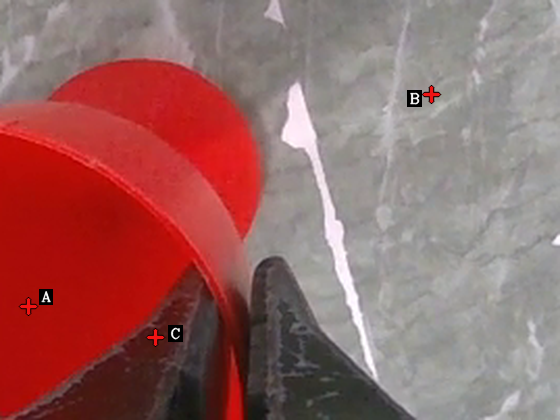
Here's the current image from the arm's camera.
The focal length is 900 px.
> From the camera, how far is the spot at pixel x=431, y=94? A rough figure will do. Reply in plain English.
The distance from the camera to the spot at pixel x=431, y=94 is 28 cm.
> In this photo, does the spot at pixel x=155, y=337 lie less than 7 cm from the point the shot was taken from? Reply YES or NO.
NO.
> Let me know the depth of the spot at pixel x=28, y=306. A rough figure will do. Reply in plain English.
The depth of the spot at pixel x=28, y=306 is 19 cm.
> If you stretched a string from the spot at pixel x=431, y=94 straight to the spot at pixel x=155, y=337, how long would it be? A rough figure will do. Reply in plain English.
The spot at pixel x=155, y=337 lies at a distance from the spot at pixel x=431, y=94 of about 20 cm.
